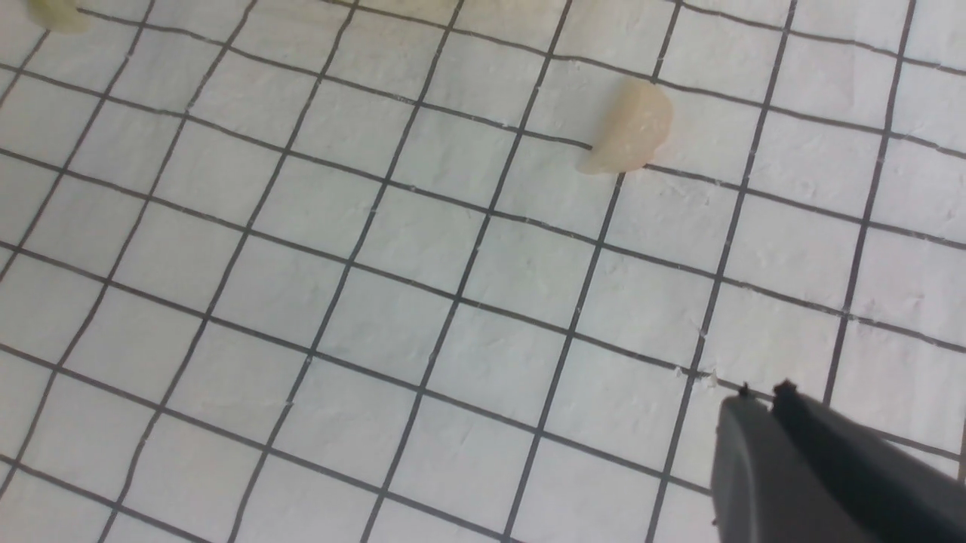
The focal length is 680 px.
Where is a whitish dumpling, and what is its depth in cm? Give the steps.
Pixel: (629, 136)
Edge pixels: (612, 173), (656, 85)
Size in pixels = √((656 - 612)² + (173 - 85)²) = 98 px
True size ≈ 4.4 cm
Distance from the camera = focal length · true size / size in pixels = 680 · 4.4 / 98 = 30.5 cm
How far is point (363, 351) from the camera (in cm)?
27.6
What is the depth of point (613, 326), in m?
0.268
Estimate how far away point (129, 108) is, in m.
0.326
